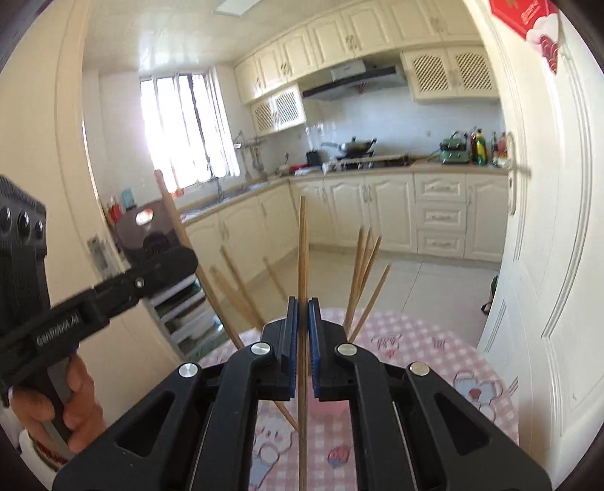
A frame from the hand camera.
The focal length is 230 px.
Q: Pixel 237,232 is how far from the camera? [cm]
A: 182.4 cm
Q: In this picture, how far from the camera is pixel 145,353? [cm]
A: 37.8 cm
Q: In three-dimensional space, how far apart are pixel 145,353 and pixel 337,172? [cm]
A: 184.5 cm
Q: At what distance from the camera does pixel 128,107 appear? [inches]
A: 53.4 in
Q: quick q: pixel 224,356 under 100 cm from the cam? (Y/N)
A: Y
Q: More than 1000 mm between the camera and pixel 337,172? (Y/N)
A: Y
